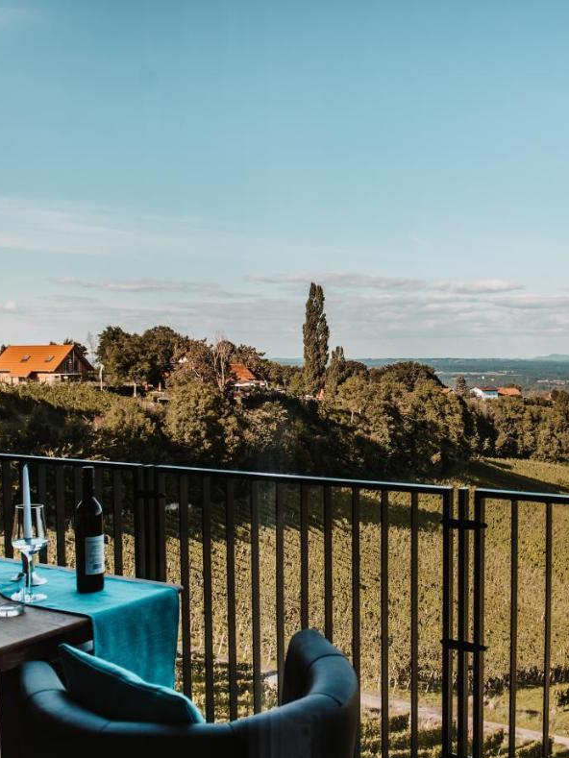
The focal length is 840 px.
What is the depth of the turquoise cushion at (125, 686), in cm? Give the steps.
Opposite edges: (56, 659), (204, 722)
Actual size ≈ 28.1 cm
Size in pixels = sqrt((204 - 56)^2 + (722 - 659)^2) = 161 px
Distance from the camera = focal length * actual size / size in pixels = 840 * 28.1 / 161 = 146.6 cm
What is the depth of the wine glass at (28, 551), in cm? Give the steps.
Opposite edges: (29, 502), (29, 603)
Actual size ≈ 26.5 cm
Size in pixels = 603 - 502 = 101 px
Distance from the camera = focal length * actual size / size in pixels = 840 * 26.5 / 101 = 220.4 cm
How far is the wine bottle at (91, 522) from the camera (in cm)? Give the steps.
Opposite edges: (86, 466), (91, 593)
Actual size ≈ 33.0 cm
Size in pixels = sqrt((91 - 86)^2 + (593 - 466)^2) = 127 px
Distance from the camera = focal length * actual size / size in pixels = 840 * 33.0 / 127 = 218.3 cm
